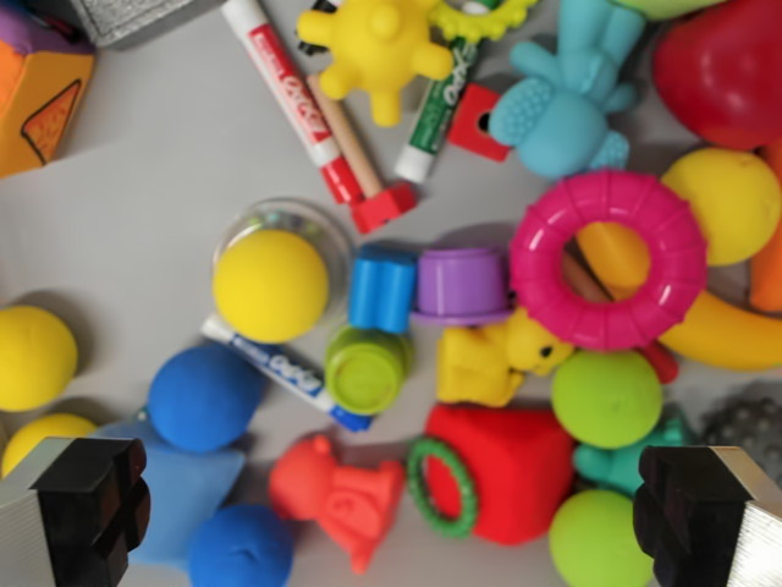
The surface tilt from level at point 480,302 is 21 degrees.
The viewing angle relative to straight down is 18 degrees.
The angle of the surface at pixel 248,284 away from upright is 73 degrees.
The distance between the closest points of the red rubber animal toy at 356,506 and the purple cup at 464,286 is 102 mm.
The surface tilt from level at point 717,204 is 21 degrees.
